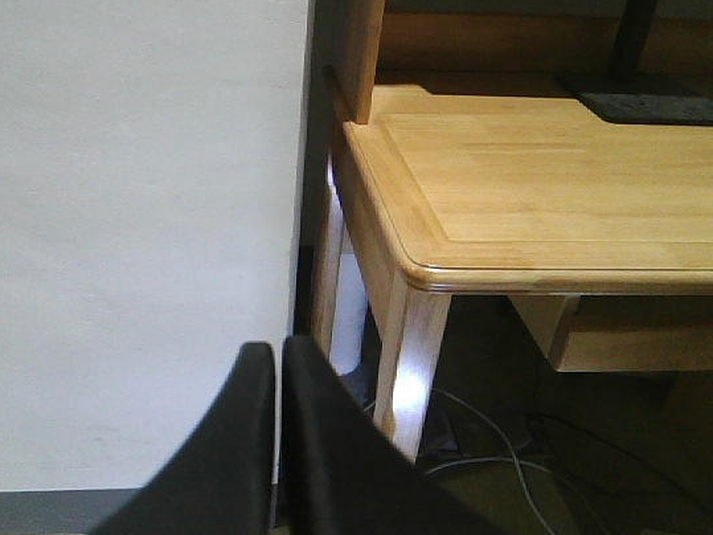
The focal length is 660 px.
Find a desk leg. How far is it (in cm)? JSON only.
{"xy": [417, 314], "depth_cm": 55.1}
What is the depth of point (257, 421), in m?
0.088
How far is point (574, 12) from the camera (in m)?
0.968
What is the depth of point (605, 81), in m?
0.906
